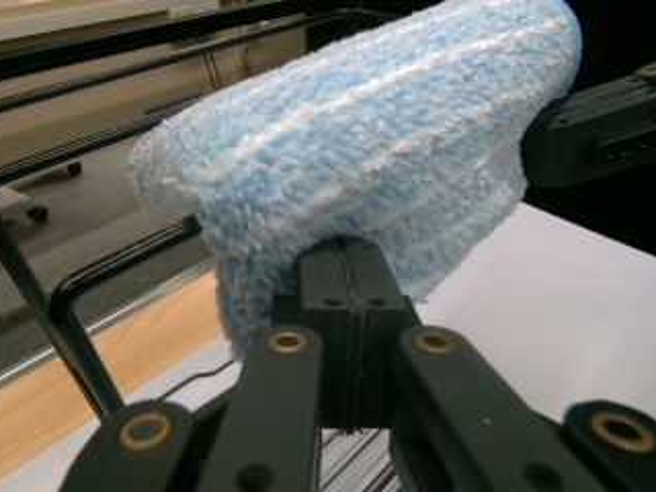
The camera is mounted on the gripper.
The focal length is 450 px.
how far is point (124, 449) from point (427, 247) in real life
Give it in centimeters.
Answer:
9.3 centimeters
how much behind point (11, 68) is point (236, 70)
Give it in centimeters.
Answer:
75.3 centimeters
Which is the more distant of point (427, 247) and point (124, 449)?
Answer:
point (427, 247)
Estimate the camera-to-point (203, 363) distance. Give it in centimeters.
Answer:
37.1 centimeters
